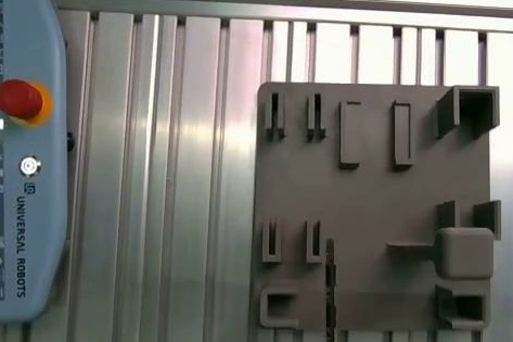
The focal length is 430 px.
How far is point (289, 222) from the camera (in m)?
0.37
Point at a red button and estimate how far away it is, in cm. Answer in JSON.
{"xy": [18, 98], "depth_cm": 31.9}
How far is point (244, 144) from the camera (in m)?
0.38
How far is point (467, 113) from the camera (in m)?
0.38
